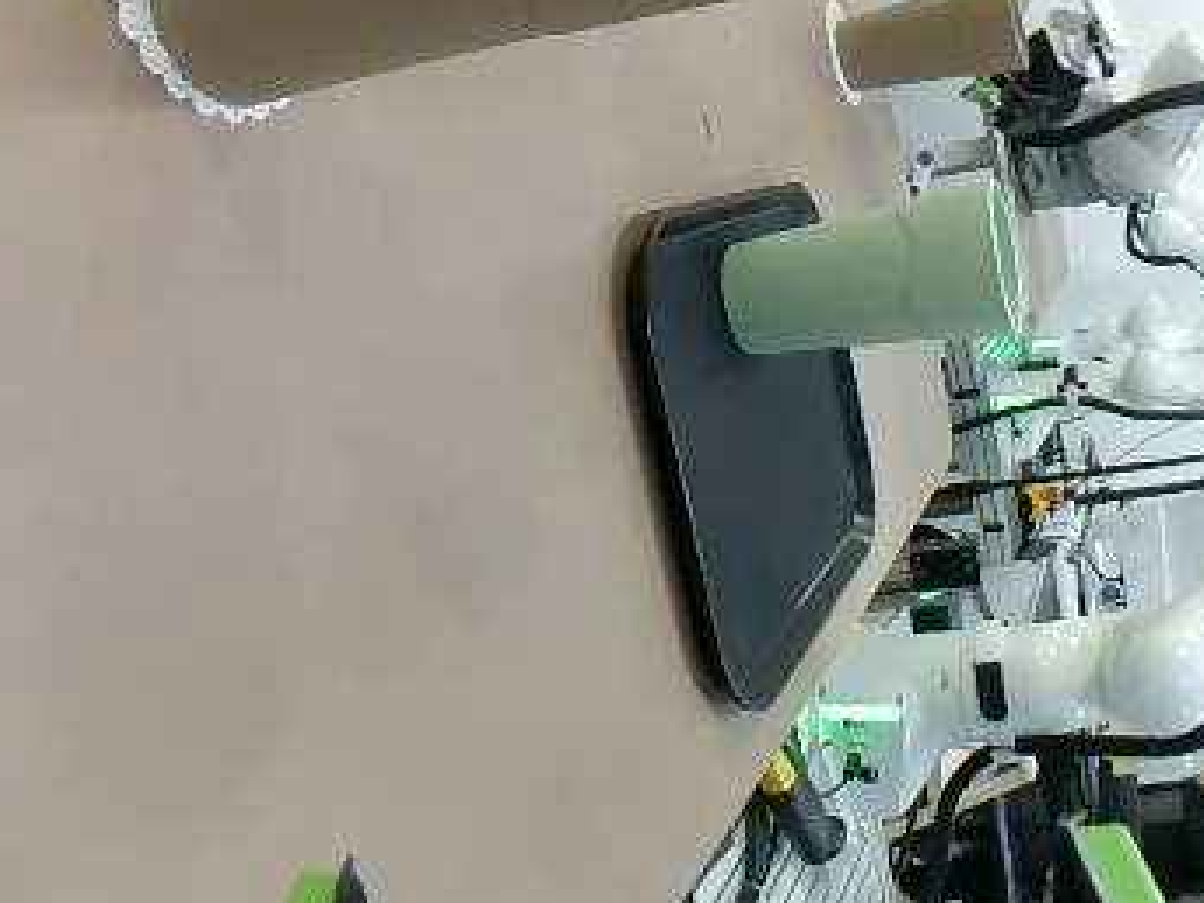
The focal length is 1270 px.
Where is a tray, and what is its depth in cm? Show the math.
Pixel: (757, 449)
Edges: (705, 203), (807, 654)
Size in the image = sqrt((807 - 705)^2 + (654 - 203)^2) = 462 px
Real size: about 26.6 cm
Distance = focal length * real size / size in the image = 1270 * 26.6 / 462 = 73.1 cm
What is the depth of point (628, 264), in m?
0.597
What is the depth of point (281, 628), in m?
0.345
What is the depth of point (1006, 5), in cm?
100.4
